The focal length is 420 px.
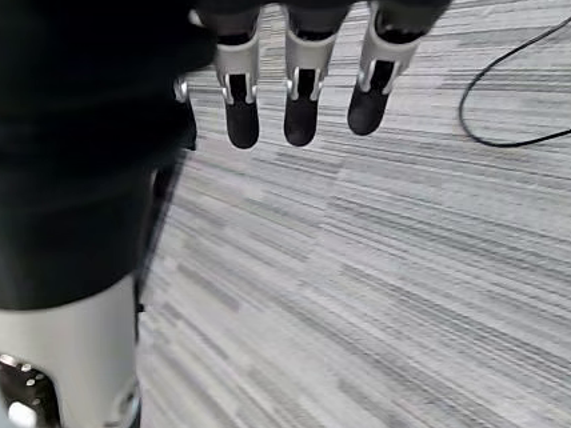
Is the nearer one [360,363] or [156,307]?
[360,363]

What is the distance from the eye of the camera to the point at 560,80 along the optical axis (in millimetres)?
645

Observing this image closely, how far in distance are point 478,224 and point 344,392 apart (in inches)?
13.80

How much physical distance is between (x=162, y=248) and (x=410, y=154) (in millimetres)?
761

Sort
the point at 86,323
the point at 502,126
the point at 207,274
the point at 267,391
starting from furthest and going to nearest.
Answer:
the point at 207,274, the point at 267,391, the point at 502,126, the point at 86,323

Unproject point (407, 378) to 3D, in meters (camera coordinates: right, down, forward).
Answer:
(0.186, 0.255, 0.684)

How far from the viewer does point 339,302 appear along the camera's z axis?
0.791m

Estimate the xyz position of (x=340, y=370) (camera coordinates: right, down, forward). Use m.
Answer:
(0.095, 0.276, 0.758)

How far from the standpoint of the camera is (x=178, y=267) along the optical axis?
1.143m

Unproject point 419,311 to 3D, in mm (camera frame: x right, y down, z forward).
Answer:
(206, 154, 697)

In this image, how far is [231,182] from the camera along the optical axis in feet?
3.498

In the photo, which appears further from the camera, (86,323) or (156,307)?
(156,307)

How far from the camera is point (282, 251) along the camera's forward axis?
0.905 meters

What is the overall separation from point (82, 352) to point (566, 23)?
30.51 inches

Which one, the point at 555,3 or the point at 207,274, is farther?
the point at 207,274

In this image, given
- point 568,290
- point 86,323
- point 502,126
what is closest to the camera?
point 86,323

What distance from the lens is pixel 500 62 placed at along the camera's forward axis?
70.3 centimetres

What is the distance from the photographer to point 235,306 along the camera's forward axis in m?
0.966

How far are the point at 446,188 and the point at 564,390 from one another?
0.308 meters

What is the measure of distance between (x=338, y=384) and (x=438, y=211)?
13.40 inches

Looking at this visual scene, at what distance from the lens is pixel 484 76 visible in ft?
2.343

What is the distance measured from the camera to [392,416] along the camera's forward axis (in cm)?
68.4

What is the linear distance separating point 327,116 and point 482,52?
0.287 m
